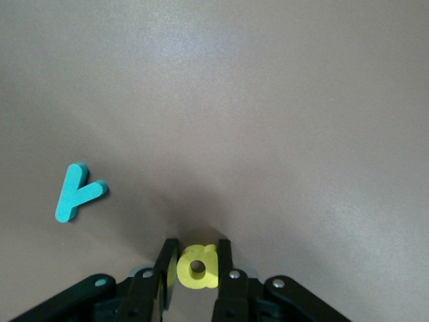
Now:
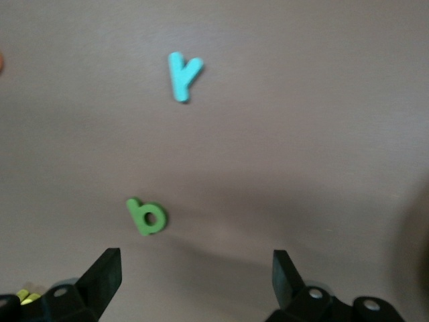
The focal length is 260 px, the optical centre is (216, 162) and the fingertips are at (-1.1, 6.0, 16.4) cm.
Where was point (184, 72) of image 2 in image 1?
[78, 191]
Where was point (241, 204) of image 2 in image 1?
out of view
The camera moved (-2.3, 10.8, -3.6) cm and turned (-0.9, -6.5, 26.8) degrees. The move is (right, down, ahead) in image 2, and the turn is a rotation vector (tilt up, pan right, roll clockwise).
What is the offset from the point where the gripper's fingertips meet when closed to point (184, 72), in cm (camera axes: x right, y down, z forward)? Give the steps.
In image 1: (78, 191)
Lens distortion: small
Without the rotation = (78, 191) rotated by (0.9, 6.5, -26.8) degrees = (138, 235)
Shift in y = 235 − 72 = 163 px
Pixels from centre = 235 − 162 = 73 px
Depth = (focal length × move down − pixels from centre × move ahead) / shift = (260 × 10.8 − 73 × (-3.6)) / 163 = (2808 − (-262.8)) / 163 = 3070.8 / 163 = 18.8 cm
Right of the camera = (x − centre x) × depth / focal length = (184 − 216) × 18.8 / 260 = -2.3 cm
Down from the camera = (y − centre y) × depth / focal length = (72 − 162) × 18.8 / 260 = -6.5 cm
From the fingertips = (right, down, depth) − fingertips = (-2.3, -6.5, 18.8) − (-1.1, 6.0, 16.4) = (-1.2, -12.5, 2.4) cm
Between the fingers? no
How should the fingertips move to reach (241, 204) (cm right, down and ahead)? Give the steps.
In image 1: out of view, so can't triangulate
Estimated depth ≈ 20.7 cm
Right of the camera = (x − centre x) × depth / focal length = (241 − 216) × 20.7 / 260 = 2.0 cm
Down from the camera = (y − centre y) × depth / focal length = (204 − 162) × 20.7 / 260 = 3.3 cm
From the fingertips = (right, down, depth) − fingertips = (2.0, 3.3, 20.7) − (-1.1, 6.0, 16.4) = (3.1, -2.7, 4.3) cm
Between the fingers? no
